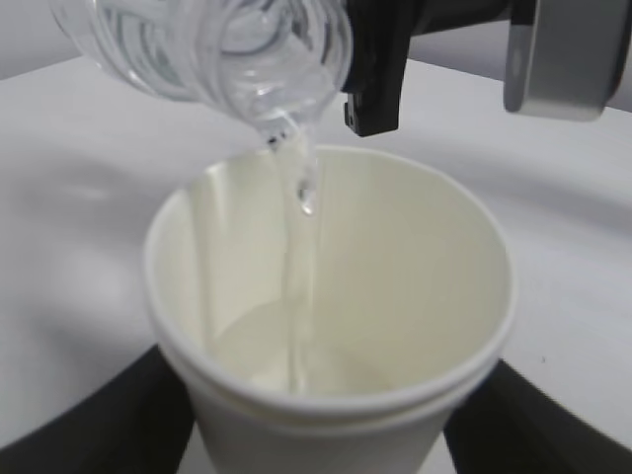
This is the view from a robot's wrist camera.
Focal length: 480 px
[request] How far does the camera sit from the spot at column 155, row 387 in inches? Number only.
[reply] 4
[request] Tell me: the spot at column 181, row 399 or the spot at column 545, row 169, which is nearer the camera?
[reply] spot at column 181, row 399
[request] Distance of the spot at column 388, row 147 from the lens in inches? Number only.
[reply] 15
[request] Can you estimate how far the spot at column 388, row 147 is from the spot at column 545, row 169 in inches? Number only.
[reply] 5
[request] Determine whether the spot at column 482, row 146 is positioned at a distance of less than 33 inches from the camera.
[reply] yep
